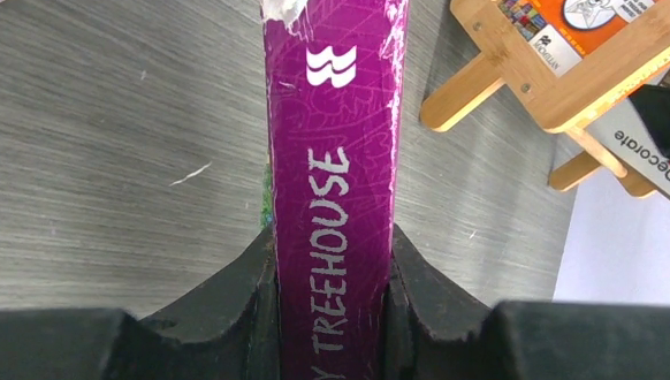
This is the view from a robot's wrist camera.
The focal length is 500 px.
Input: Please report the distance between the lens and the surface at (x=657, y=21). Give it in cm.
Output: 30.5
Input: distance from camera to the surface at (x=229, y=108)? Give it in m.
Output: 0.270
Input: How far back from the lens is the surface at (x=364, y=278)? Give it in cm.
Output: 9.7
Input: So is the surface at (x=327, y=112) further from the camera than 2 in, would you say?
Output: yes
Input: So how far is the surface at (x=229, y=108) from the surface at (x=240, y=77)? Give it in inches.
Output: 0.7
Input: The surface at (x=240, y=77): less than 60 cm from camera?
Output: yes
